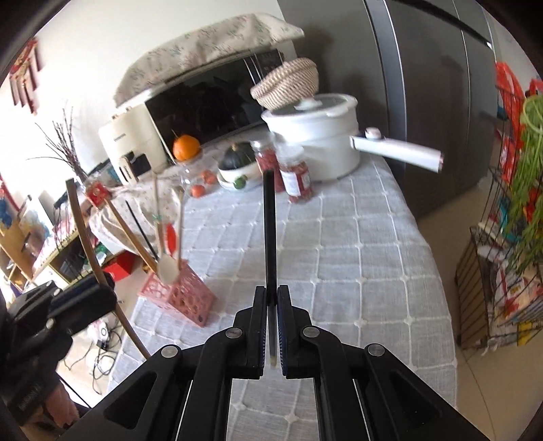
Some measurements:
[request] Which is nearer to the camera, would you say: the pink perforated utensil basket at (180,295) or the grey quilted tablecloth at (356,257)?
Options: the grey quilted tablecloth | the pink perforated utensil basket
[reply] the pink perforated utensil basket
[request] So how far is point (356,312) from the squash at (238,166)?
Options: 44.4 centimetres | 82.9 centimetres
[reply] 44.4 centimetres
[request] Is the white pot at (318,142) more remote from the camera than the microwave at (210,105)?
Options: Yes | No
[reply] No
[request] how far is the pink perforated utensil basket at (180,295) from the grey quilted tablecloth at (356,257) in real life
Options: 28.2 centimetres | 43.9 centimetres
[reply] 28.2 centimetres
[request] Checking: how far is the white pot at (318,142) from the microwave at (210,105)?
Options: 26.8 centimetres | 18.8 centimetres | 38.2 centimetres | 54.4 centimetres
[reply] 38.2 centimetres
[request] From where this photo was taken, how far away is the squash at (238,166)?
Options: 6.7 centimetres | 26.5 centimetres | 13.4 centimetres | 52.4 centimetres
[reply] 52.4 centimetres
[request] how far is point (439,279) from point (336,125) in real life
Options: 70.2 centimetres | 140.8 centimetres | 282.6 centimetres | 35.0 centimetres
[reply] 35.0 centimetres
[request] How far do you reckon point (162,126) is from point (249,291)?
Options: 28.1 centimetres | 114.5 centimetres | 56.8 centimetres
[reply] 56.8 centimetres
